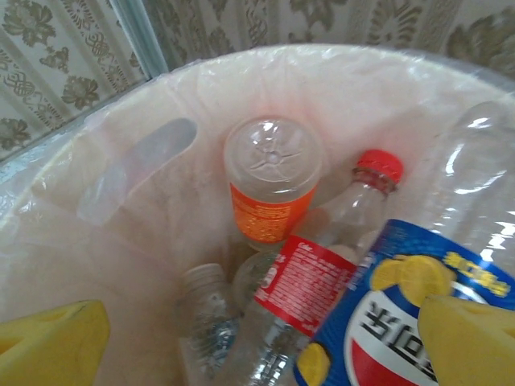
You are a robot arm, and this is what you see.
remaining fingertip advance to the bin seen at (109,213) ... 10cm
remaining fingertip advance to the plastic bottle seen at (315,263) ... 7cm
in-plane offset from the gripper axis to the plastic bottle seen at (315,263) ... right: 3cm, down: 4cm
